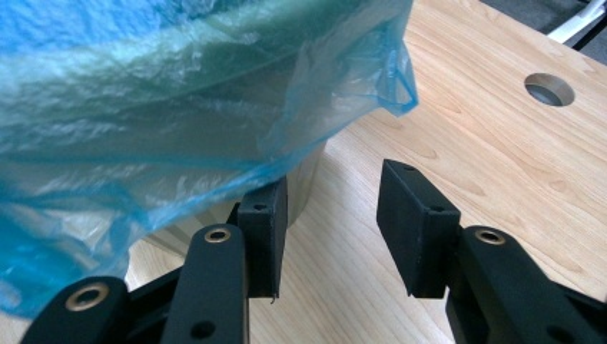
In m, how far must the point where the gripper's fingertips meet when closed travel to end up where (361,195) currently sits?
0.156

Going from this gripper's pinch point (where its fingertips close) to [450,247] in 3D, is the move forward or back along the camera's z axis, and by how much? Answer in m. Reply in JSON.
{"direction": "back", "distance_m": 0.038}

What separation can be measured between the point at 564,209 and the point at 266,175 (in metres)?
0.286

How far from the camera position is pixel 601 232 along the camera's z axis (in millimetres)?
249

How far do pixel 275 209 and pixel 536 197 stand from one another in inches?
10.94

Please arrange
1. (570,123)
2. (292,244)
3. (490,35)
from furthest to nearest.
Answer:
(490,35)
(570,123)
(292,244)

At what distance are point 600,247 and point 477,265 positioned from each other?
27.3 cm

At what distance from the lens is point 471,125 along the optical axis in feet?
0.996

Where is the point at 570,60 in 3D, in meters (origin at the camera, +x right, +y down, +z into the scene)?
(0.307, -0.127, 0.355)

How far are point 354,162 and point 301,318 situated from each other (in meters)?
0.136

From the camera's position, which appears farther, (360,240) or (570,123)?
(570,123)

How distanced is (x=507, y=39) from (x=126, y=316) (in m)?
0.462

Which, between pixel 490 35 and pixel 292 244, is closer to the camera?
pixel 292 244

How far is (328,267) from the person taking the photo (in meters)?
0.231

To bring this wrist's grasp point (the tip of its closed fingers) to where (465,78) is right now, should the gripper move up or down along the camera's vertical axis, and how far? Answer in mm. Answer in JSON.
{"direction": "up", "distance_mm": 109}

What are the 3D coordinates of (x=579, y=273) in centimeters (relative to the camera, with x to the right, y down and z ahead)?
(20.7, 7.6, 23.2)

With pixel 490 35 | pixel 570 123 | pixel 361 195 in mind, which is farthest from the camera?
pixel 490 35

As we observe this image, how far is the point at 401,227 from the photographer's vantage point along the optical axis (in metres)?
0.085

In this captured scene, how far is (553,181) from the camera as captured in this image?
273 mm

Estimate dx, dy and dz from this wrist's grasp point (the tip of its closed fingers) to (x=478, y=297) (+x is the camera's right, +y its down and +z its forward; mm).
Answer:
(24, 17, -54)

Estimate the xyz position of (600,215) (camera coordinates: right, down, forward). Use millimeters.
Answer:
(246, 36, 256)

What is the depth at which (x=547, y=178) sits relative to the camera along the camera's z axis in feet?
0.898

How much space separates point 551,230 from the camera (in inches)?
9.80

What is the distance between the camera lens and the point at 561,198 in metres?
0.264

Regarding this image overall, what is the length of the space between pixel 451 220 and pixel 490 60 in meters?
0.361

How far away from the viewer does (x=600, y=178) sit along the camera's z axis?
0.274 m
